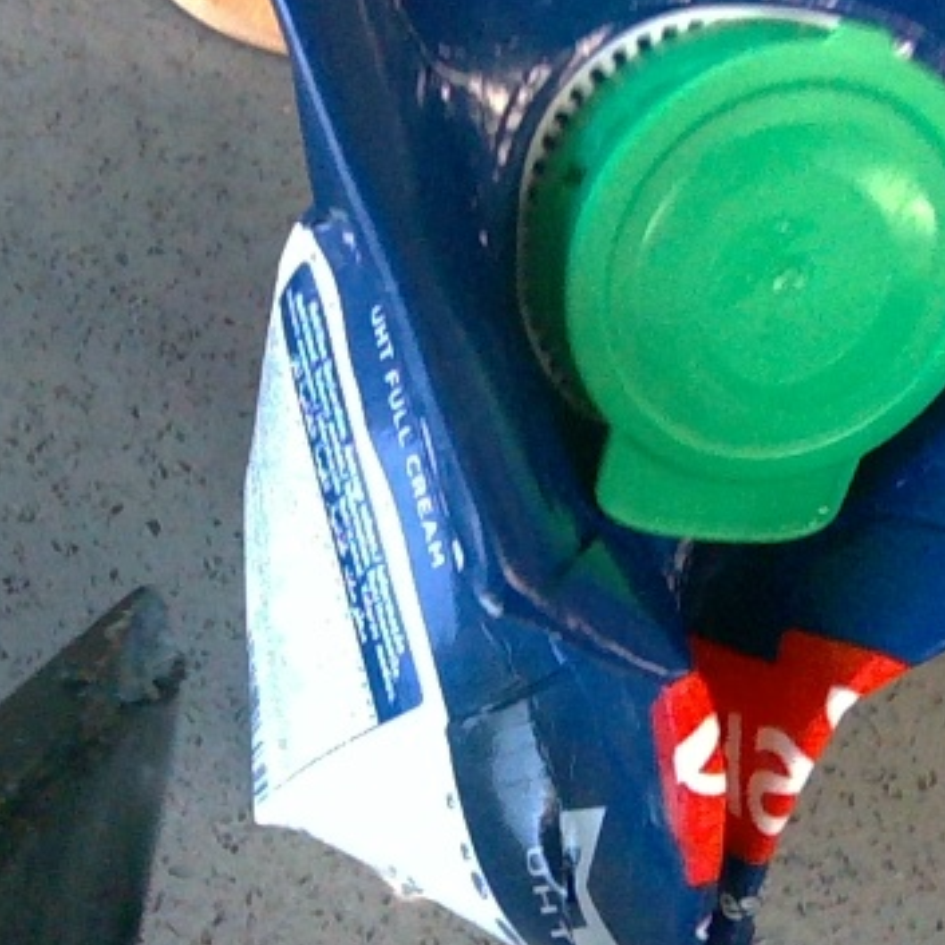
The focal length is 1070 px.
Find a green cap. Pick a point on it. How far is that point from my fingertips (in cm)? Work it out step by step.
Where the fingertips would meet: at (556, 602), depth ≈ 10.2 cm
Green cap: at (764, 215), depth ≈ 6.7 cm
Ahead = object depth − fingertip depth = 6.7 − 10.2 = -3.5 cm
Right of the fingertips ≈ 1.0 cm
Down from the fingertips ≈ -3.2 cm
Straight-line distance = √(ahead² + right² + down²) = √((-3.5)² + 1.0² + (-3.2)²) = 4.8 cm
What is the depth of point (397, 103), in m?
0.067
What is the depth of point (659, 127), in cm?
6.5
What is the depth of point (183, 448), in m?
0.256
